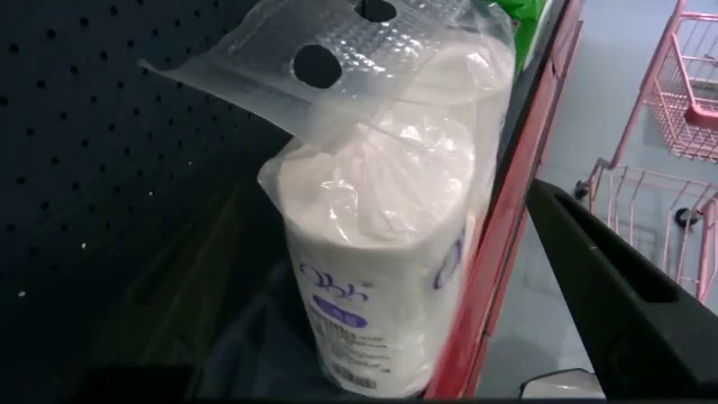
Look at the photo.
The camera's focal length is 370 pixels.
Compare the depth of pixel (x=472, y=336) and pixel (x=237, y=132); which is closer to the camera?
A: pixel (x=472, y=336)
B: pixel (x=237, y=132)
A

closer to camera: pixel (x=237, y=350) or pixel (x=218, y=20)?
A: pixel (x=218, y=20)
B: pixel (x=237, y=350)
B

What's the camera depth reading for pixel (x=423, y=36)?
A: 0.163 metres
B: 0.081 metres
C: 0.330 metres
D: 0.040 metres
A

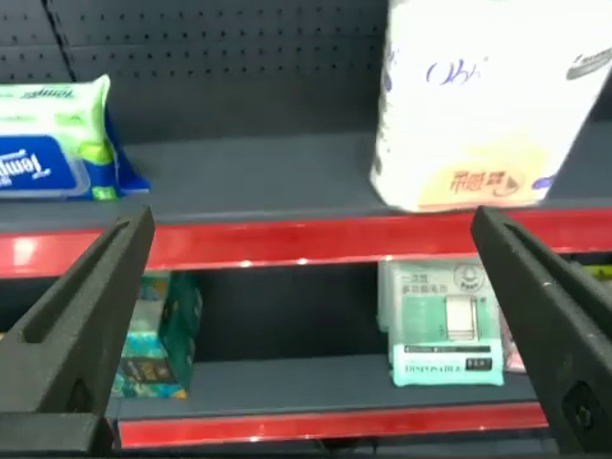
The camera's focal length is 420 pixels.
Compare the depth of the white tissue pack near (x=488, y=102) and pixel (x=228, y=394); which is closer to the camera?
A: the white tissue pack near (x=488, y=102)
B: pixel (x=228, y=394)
A

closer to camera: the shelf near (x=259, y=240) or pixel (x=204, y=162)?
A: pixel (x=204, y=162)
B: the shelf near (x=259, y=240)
B

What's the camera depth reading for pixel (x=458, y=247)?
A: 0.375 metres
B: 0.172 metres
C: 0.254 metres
A

